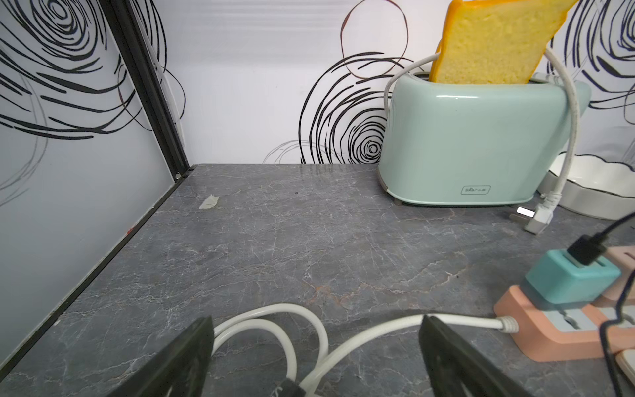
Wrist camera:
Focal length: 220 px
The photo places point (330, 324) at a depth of 21.5cm.
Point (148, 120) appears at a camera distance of 43.5cm.
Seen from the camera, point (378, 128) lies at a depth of 48.3cm.
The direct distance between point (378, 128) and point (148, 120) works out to 46.7cm.
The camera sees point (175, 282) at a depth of 25.3cm.
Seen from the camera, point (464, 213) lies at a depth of 34.0cm.
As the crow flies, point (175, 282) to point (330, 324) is 17.9cm.
